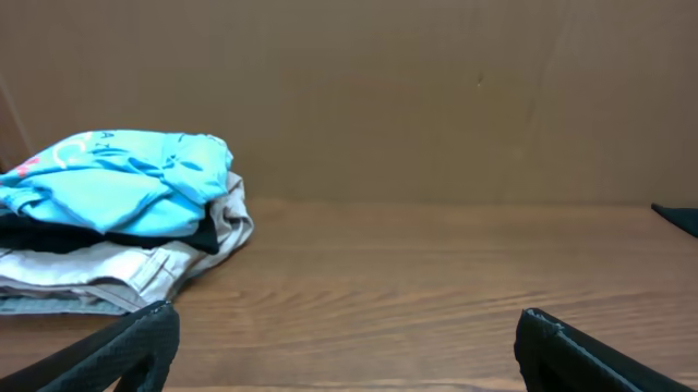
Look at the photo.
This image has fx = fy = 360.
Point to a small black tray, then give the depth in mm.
There isn't a small black tray in this view.
How much more distant than the point at (221,162) is the point at (658,229)? Measure in mm. A rough figure will do.
approx. 186 millimeters
Which is farther away in this picture, the point at (232,78) or the point at (292,308)?
the point at (232,78)
Locate a brown cardboard wall with one point.
(436,99)
